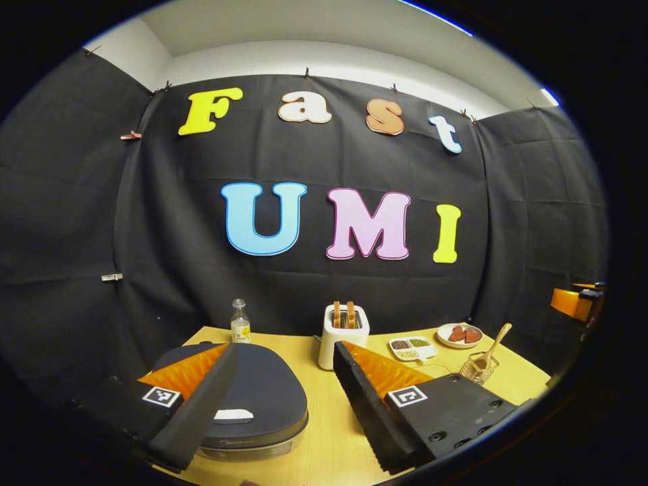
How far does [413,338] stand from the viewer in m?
0.658

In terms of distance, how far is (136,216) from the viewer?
2.201 ft

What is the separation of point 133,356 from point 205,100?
1432mm

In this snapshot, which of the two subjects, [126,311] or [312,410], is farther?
[126,311]

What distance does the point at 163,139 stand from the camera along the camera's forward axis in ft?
2.274

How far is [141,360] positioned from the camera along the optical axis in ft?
1.884

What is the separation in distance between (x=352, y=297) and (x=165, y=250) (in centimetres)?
77.4

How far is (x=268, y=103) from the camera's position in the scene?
76.2 centimetres

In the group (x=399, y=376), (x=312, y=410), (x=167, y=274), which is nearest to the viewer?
(x=399, y=376)

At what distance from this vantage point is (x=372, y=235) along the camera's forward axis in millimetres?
806

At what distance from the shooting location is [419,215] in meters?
0.773

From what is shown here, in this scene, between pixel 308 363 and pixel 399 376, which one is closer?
pixel 399 376

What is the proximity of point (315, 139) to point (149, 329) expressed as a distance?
1.184m

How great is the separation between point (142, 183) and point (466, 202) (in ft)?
4.825

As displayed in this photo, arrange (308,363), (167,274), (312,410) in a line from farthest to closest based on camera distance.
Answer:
(167,274), (308,363), (312,410)

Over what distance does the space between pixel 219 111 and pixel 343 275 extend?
0.980 m

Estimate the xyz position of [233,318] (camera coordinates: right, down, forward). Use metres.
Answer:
(-0.289, 0.282, 0.619)

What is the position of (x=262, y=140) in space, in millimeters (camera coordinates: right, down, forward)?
(-235, -483, 764)

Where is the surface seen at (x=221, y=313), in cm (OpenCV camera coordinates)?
(-39.7, 31.9, 73.6)

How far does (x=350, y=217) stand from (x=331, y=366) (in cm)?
57.5

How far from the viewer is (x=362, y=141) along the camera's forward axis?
2.503 ft

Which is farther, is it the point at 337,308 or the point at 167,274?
the point at 167,274

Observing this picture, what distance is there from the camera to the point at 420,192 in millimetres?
777
